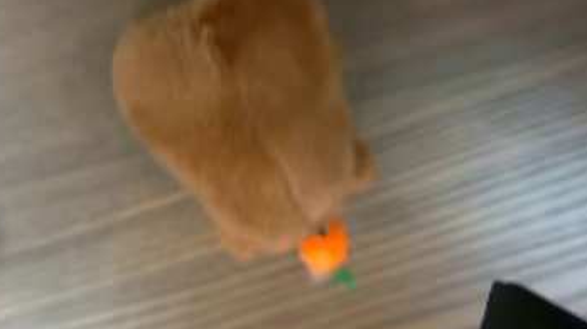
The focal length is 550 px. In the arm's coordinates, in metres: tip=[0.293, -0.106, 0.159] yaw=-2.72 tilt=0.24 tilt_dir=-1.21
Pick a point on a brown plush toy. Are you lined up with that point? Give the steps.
Brown plush toy: at (226, 70)
Where the gripper would land: (212, 154)
Offset right in the picture ≈ 0.004 m
Offset up in the picture ≈ 0.029 m
Picture right, in the arm's axes = (cos(yaw), sin(yaw)) = (cos(-2.72), sin(-2.72)) = (-0.912, -0.409)
Picture up, in the arm's axes = (-sin(yaw), cos(yaw)) = (0.409, -0.912)
Move = offset right * picture right + offset up * picture up = 0.004 * (-0.912, -0.409) + 0.029 * (0.409, -0.912) = (0.008, -0.028) m
New position = tip + move = (0.293, -0.106) + (0.008, -0.028) = (0.301, -0.134) m
Distance to move = sqrt(0.008^2 + (-0.028)^2) = 0.029 m
Lined up (within 0.02 m)? 0.029 >= 0.02, so no
